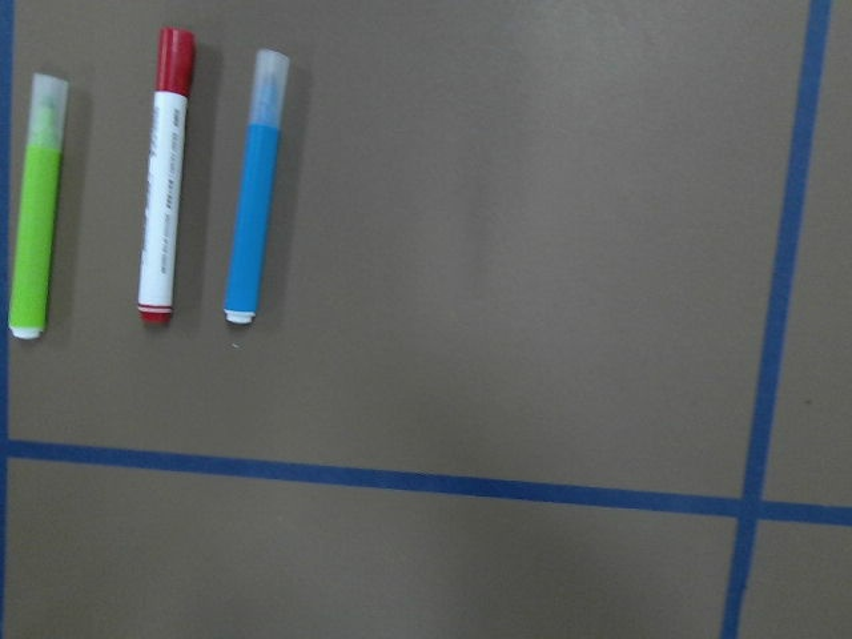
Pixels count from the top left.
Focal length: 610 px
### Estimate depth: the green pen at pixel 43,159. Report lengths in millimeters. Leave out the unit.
312

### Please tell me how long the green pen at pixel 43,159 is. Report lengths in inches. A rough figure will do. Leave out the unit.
5

